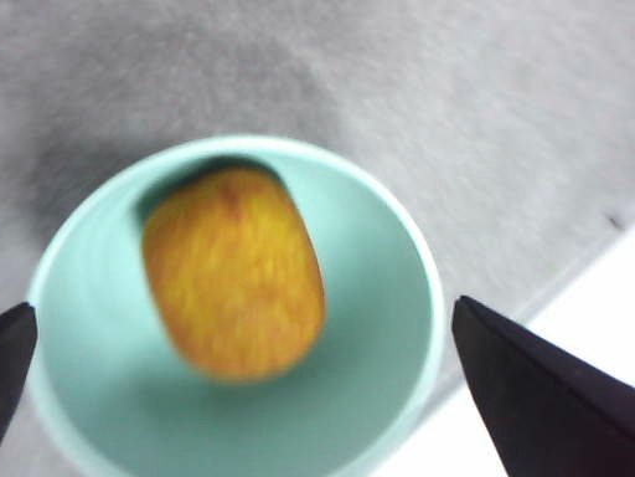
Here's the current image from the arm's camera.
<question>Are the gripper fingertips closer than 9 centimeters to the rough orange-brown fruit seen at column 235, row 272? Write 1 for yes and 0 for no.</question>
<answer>1</answer>
